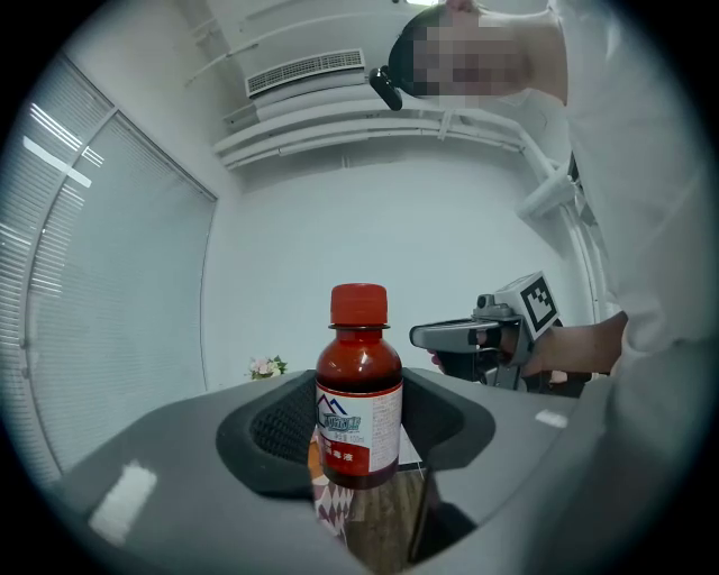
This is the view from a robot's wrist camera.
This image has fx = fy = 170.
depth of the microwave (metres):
no microwave in this image
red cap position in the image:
(360, 301)
